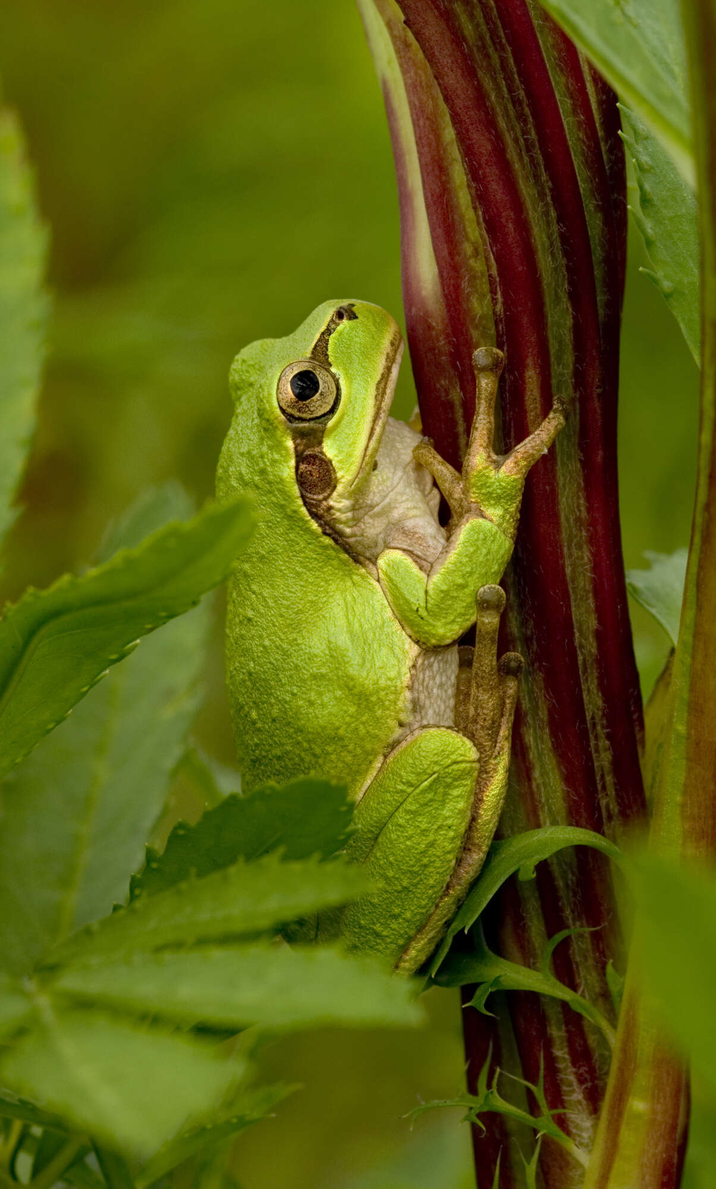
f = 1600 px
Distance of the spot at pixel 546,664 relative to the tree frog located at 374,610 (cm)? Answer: 2.8 cm
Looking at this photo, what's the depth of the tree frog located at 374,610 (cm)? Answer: 8.9 cm
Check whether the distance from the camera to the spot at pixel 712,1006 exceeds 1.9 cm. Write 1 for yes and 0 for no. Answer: 1
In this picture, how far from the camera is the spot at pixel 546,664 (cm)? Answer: 6.2 cm
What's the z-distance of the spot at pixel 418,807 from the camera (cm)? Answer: 8.1 cm
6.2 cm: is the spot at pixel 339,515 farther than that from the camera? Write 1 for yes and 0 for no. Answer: 1
